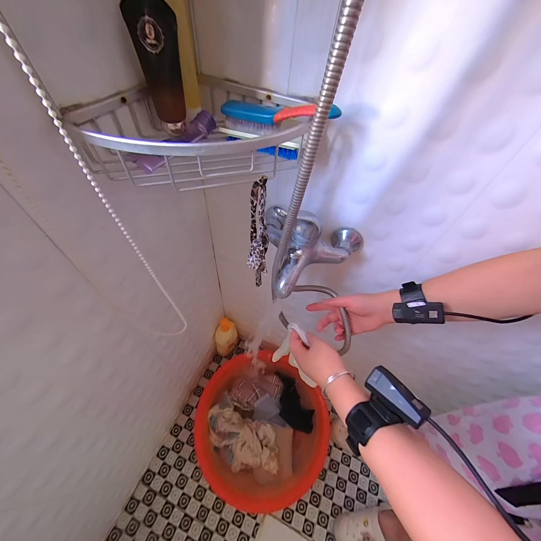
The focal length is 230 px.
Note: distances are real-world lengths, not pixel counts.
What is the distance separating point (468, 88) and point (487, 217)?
0.173 m

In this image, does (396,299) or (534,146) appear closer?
(534,146)

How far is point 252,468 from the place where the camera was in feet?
2.454

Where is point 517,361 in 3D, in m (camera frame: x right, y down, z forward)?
(0.518, 0.191, 0.484)

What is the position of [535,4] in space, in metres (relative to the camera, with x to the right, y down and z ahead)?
(0.236, -0.237, 0.205)

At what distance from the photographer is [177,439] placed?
82.2cm

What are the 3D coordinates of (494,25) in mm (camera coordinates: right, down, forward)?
(215, -236, 222)

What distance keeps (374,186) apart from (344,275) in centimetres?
21.4

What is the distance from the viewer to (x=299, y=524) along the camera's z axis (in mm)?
717

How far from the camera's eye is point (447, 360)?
574mm

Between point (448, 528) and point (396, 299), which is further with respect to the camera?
point (396, 299)

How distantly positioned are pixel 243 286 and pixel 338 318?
0.365 m

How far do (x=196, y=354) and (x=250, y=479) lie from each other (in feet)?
1.368

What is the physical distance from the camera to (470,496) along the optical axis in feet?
0.677

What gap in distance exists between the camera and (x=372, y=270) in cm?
48.0

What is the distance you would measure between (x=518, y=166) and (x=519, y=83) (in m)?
0.091

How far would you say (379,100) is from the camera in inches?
11.41

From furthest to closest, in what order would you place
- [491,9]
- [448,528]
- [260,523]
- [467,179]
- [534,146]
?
[260,523] → [467,179] → [534,146] → [491,9] → [448,528]

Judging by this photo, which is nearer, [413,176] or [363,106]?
[363,106]

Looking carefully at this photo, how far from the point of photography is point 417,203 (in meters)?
0.353

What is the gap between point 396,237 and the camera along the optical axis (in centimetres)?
40.9

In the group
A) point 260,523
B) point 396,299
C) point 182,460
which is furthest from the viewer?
point 182,460

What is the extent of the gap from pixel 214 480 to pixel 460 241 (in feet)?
2.893
